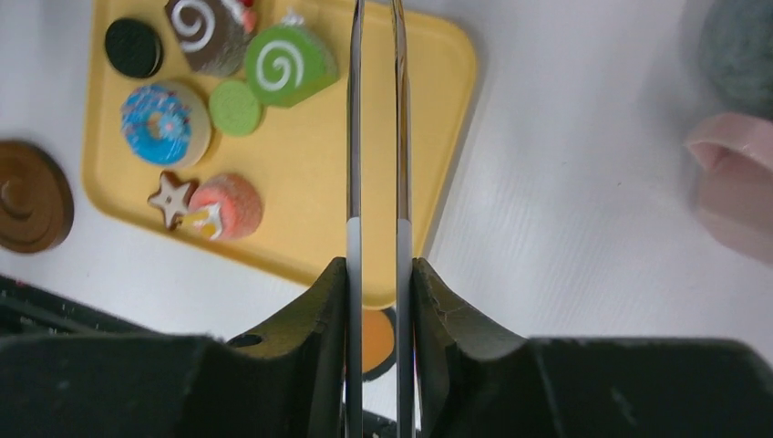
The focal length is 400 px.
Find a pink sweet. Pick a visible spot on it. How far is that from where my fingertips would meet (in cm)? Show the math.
Where the fingertips would meet: at (380, 265), depth ≈ 15.0 cm
Pink sweet: at (226, 191), depth ≈ 30.7 cm
Ahead = object depth − fingertip depth = 30.7 − 15.0 = 15.7 cm
Right of the fingertips ≈ -12.2 cm
Down from the fingertips ≈ -4.0 cm
Distance = √(ahead² + right² + down²) = √(15.7² + (-12.2)² + (-4.0)²) = 20.3 cm
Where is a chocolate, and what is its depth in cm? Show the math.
Location: (36, 195)
Edge pixels: (36, 149), (36, 252)
Size in pixels = 252 − 149 = 103 px
Actual size ≈ 9.9 cm
Depth = focal length × actual size / size in pixels = 400 × 9.9 / 103 = 38.4 cm
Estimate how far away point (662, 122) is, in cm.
26.3
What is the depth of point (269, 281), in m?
0.34
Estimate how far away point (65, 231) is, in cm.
37.1
